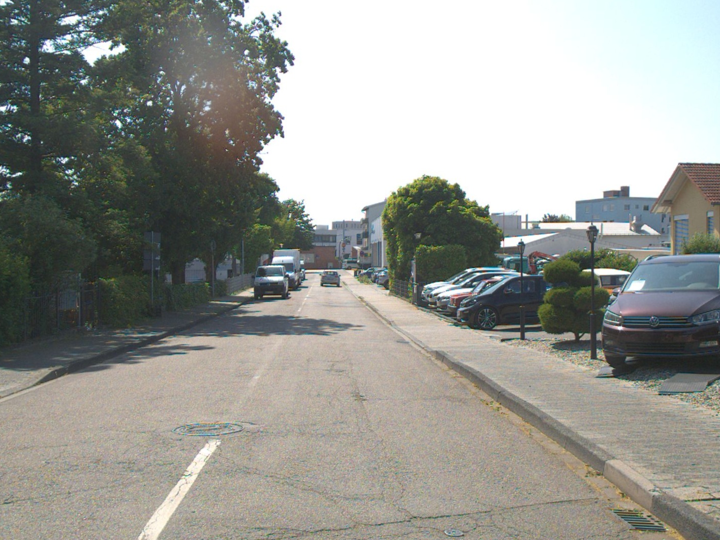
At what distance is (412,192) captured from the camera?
43278 millimetres

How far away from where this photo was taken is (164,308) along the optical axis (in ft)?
110

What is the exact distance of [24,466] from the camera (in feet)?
21.6

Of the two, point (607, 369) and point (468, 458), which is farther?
point (607, 369)

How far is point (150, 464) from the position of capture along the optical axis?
6.70 m

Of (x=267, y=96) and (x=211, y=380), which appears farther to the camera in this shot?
(x=267, y=96)

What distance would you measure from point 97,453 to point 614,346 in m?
7.86

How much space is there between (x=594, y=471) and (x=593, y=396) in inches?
137

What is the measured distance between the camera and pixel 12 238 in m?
18.8

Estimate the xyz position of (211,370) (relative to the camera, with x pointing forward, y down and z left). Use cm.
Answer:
(1357, 159, 245)

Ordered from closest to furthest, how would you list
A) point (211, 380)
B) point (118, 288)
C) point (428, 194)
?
point (211, 380) → point (118, 288) → point (428, 194)

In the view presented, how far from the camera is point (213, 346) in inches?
731

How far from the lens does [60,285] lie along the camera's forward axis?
20057 millimetres

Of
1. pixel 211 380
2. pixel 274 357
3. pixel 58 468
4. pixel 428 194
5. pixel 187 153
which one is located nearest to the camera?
pixel 58 468

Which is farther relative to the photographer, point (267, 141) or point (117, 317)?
point (267, 141)

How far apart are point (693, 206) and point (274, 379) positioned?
37537mm

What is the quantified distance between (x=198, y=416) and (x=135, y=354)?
347 inches

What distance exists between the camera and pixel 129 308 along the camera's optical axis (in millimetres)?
25807

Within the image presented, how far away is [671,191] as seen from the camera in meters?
45.5

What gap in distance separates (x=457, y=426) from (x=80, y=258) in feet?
47.8

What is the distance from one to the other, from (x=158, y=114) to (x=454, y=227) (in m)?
16.8

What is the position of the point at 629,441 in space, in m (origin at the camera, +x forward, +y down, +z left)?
(7.39, 1.48, -2.44)

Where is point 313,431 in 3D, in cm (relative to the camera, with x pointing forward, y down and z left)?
(816, 153, 46)
